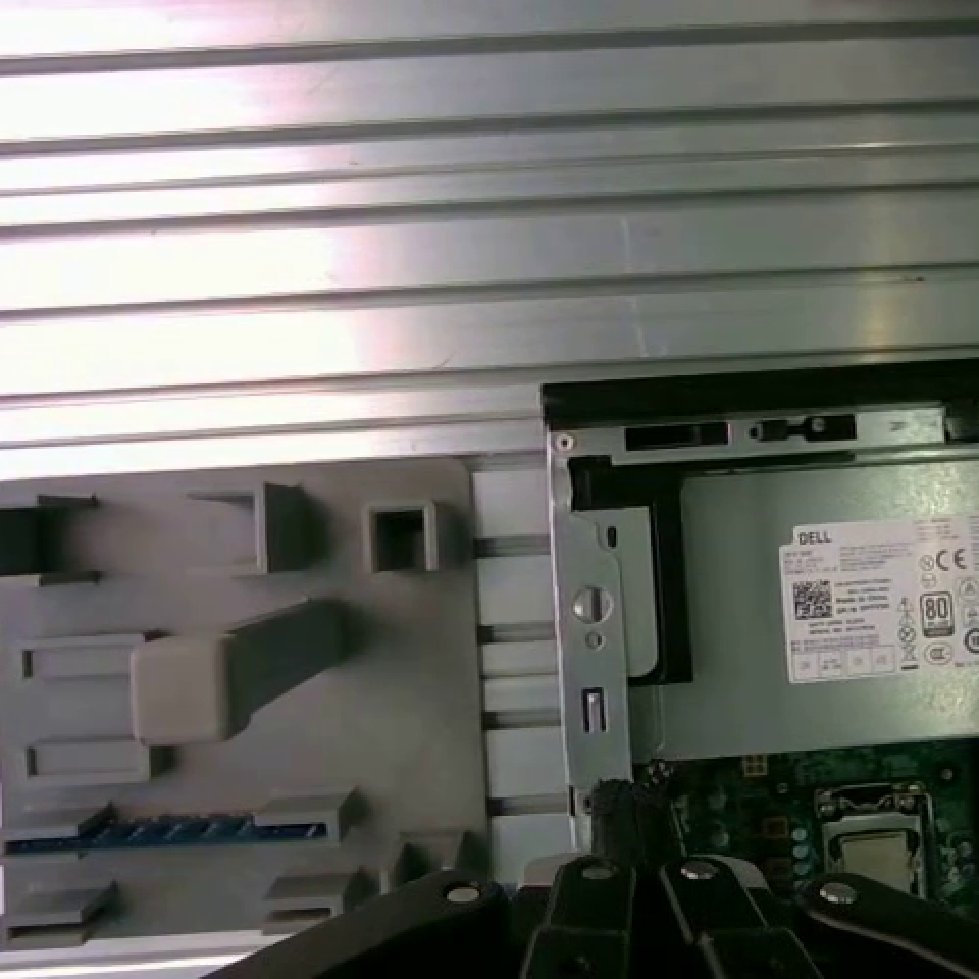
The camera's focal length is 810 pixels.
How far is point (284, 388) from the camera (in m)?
0.376
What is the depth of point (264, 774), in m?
0.364
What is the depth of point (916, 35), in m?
0.386
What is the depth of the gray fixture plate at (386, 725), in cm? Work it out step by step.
Real size ≈ 21.8 cm
Edges: (1, 711), (479, 688)
Size in pixels = √((479 - 1)² + (711 - 688)²) = 479 px
Depth = focal length · real size / size in pixels = 810 · 21.8 / 479 = 36.9 cm
